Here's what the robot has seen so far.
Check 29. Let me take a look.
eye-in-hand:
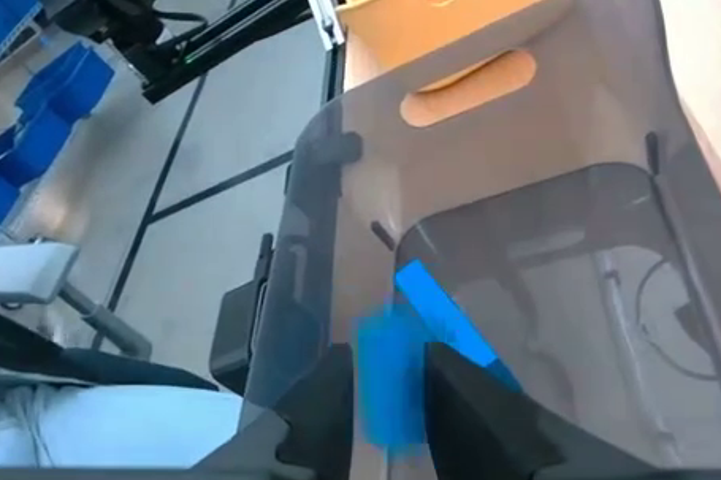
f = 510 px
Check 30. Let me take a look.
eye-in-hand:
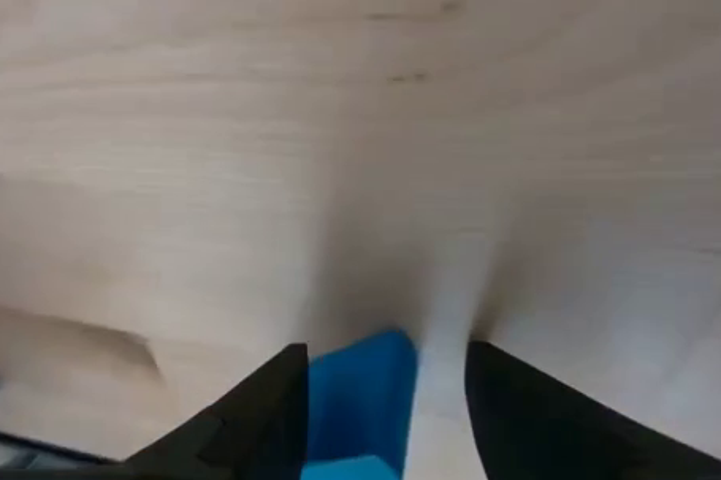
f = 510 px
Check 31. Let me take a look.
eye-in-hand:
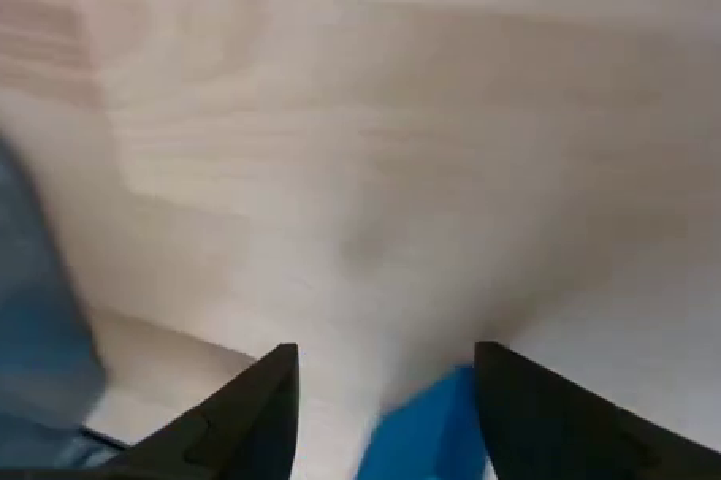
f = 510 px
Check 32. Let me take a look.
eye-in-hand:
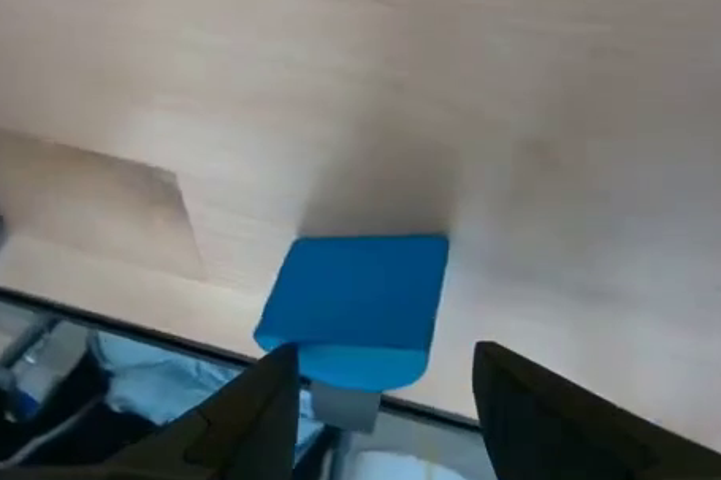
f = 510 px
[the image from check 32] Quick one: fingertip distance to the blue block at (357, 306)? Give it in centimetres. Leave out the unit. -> 1.4
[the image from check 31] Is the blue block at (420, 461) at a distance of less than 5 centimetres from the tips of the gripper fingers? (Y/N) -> Y
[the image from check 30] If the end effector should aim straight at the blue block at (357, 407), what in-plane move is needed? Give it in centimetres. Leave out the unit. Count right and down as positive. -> [-0.6, 0.6]
